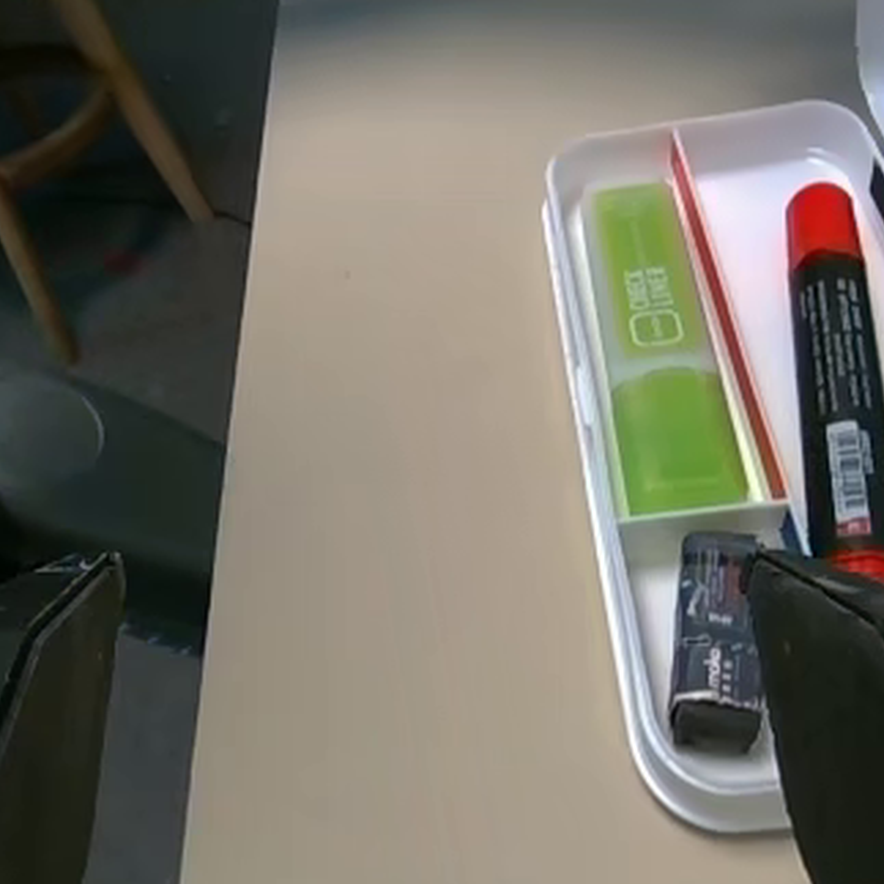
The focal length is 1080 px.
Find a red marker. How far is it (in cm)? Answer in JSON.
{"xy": [855, 529], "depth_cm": 20.8}
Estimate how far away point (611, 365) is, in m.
0.25
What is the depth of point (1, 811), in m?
0.08
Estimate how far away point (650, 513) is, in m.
0.23
